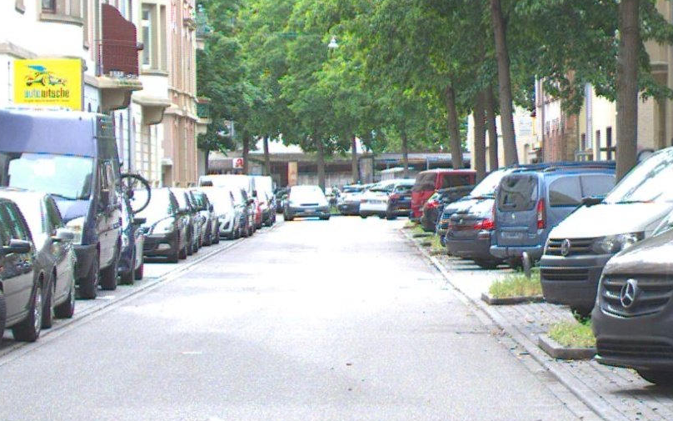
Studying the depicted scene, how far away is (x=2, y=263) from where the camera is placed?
25478 millimetres

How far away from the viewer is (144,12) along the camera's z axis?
77.6 m

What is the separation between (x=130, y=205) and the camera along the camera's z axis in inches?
1569

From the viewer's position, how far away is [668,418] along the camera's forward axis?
18.3m

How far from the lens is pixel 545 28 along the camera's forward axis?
6854 cm

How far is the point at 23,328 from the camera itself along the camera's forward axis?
993 inches

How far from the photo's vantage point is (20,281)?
25.3 m

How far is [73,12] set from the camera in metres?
61.3

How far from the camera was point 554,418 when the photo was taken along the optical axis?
18.5 m
